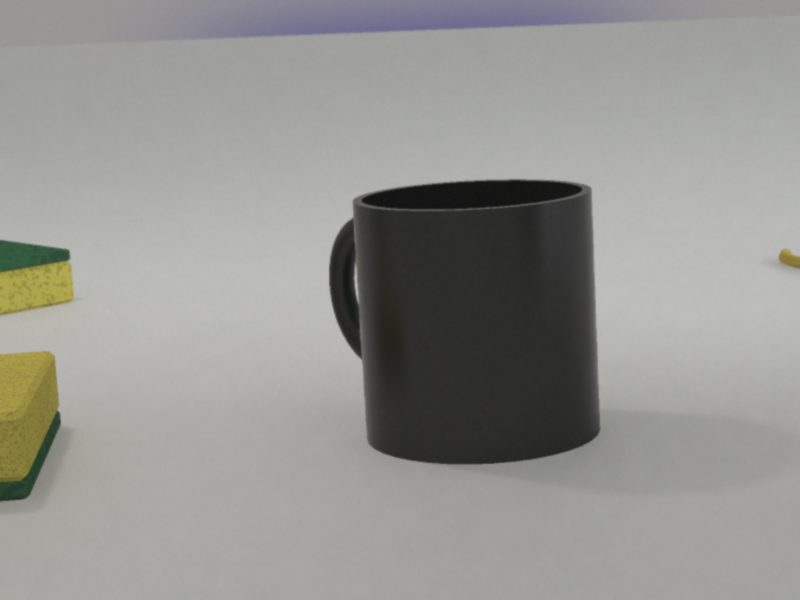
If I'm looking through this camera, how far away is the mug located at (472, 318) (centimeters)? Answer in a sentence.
The mug located at (472, 318) sits 54.7 cm from the camera.
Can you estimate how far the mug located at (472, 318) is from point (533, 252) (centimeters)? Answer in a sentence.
As the crow flies, point (533, 252) to the mug located at (472, 318) is 2.9 cm.
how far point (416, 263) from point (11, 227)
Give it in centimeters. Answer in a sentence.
Point (416, 263) and point (11, 227) sit about 72.7 cm from each other.
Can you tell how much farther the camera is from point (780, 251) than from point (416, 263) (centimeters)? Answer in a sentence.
The depth gap between point (416, 263) and the farther point (780, 251) is 38.4 cm.
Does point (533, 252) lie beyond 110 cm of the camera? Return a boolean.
False
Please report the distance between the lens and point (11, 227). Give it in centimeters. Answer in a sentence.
Point (11, 227) has a depth from the camera of 121.8 cm.
